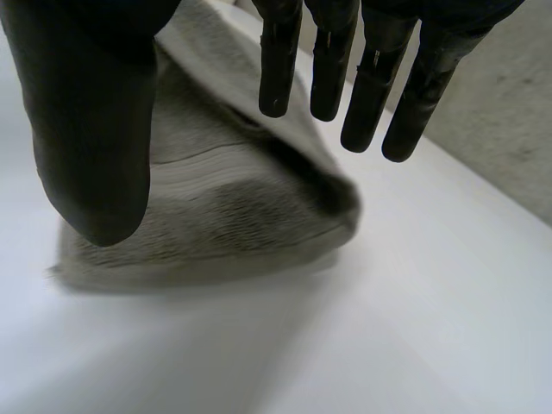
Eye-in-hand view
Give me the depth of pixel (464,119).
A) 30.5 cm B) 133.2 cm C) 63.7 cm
C
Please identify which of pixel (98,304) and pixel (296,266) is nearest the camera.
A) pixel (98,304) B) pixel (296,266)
A
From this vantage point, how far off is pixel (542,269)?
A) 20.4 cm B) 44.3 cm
B
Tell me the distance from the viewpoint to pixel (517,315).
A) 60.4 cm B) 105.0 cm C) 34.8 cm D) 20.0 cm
C
